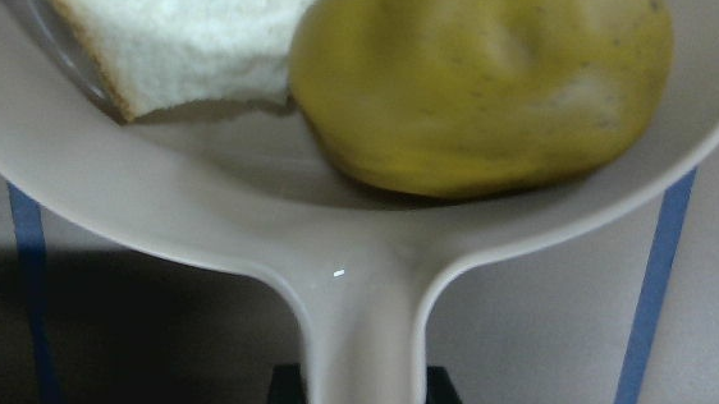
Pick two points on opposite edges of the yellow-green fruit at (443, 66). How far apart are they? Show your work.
True size ≈ 10.6 cm
Endpoints: (291, 92), (671, 28)
Size in pixels = √((671 − 291)² + (92 − 28)²) = 385 px
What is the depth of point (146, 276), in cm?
22.5
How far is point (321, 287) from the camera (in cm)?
15.2
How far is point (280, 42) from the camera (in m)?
0.193
